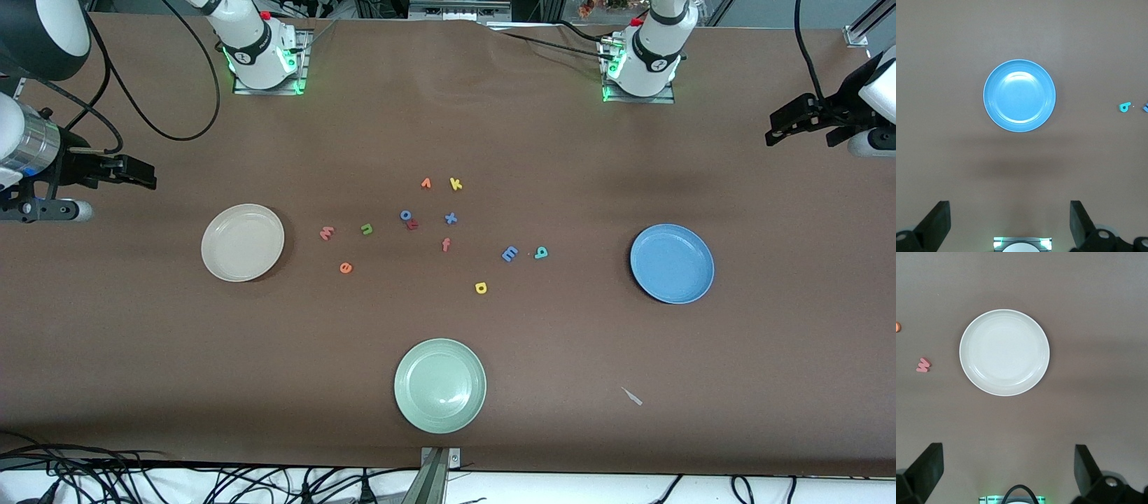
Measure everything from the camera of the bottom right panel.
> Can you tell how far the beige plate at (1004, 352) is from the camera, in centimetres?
51.5 centimetres
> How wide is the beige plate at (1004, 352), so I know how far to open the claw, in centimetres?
19.9 centimetres
